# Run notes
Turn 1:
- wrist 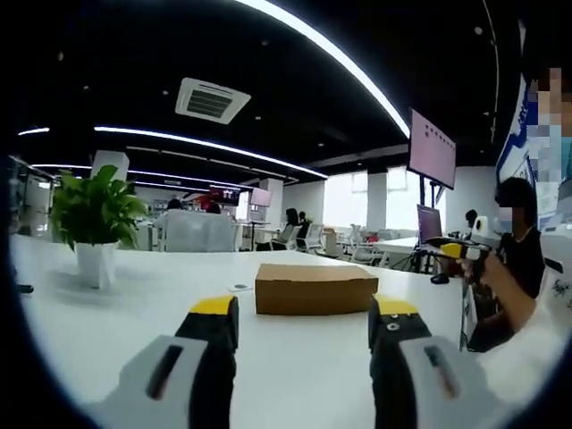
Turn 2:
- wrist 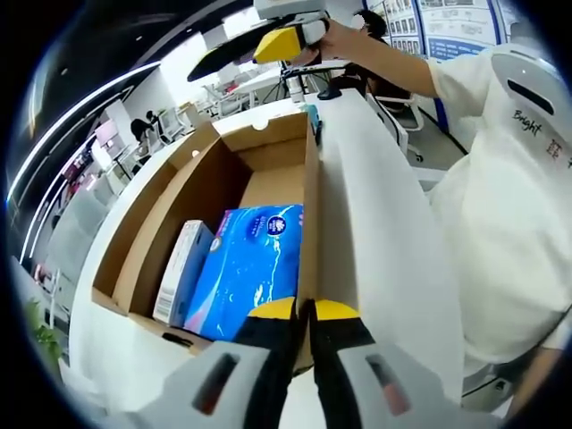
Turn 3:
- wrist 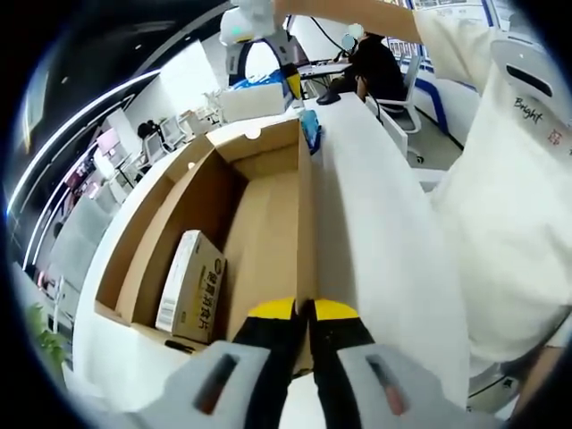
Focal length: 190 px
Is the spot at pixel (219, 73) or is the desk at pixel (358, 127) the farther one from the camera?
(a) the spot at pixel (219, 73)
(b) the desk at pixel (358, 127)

(a)

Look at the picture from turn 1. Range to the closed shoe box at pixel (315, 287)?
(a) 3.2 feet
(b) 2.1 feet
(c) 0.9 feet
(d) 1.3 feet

(d)

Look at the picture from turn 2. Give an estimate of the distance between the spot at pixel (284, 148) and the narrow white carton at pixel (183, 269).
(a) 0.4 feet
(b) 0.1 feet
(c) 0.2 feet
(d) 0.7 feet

(d)

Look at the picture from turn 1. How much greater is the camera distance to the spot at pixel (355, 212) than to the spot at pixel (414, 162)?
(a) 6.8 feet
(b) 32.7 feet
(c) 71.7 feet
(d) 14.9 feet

(d)

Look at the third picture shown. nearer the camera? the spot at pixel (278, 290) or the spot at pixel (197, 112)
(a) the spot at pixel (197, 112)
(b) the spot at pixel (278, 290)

(b)

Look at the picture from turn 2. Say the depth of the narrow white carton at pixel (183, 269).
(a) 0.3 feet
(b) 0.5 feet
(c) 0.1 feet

(b)

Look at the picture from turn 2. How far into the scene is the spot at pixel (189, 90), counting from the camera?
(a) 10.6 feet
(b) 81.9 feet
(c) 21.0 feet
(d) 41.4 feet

(a)

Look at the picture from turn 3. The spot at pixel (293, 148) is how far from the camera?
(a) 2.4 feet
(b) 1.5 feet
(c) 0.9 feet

(c)

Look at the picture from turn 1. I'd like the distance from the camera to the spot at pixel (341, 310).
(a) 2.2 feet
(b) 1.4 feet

(b)

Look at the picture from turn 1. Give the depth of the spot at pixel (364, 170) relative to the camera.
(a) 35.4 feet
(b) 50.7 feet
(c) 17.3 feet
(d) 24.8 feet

(c)

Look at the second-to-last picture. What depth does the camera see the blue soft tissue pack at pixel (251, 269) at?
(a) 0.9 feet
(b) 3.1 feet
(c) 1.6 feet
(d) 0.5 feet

(d)

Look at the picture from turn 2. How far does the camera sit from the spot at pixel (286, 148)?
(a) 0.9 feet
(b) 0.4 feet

(a)

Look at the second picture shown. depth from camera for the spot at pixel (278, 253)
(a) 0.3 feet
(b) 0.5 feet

(b)

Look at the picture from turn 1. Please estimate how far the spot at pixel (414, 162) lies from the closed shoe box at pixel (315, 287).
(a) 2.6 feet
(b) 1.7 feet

(a)

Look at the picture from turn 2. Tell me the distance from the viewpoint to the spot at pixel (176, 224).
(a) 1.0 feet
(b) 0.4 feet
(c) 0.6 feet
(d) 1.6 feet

(c)

